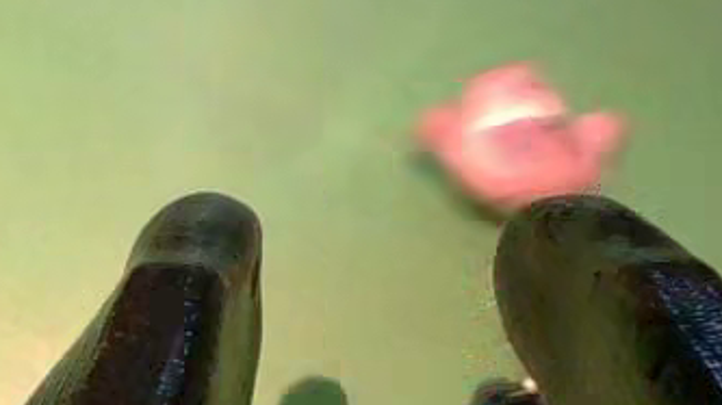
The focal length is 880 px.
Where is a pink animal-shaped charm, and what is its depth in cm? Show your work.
Pixel: (508, 141)
Opposite edges: (452, 104), (597, 187)
Size in the image = √((597 - 452)² + (187 - 104)²) = 167 px
Actual size ≈ 4.0 cm
Distance from the camera = focal length × actual size / size in the image = 880 × 4.0 / 167 = 21.1 cm
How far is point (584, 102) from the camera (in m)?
0.234
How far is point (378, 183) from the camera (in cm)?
21.2
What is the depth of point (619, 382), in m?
0.074
